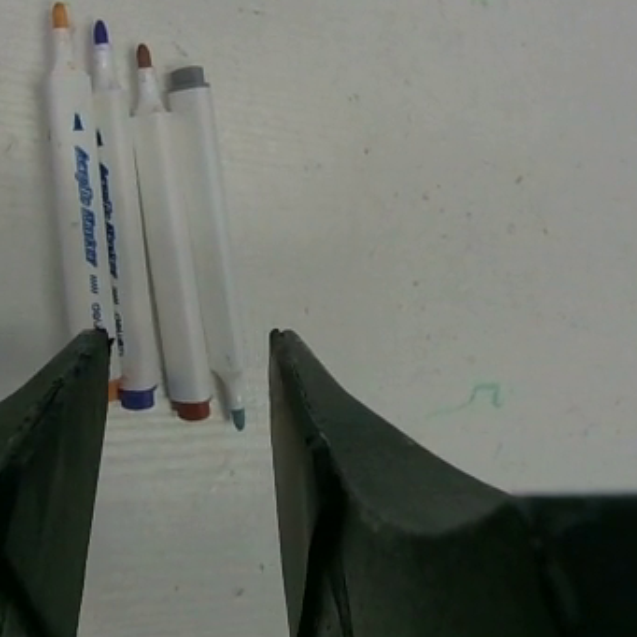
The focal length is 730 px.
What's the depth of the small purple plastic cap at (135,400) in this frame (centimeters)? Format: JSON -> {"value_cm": 21.0}
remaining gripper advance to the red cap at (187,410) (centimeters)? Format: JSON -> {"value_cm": 2.2}
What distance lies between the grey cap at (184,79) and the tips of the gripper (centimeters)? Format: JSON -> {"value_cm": 9.4}
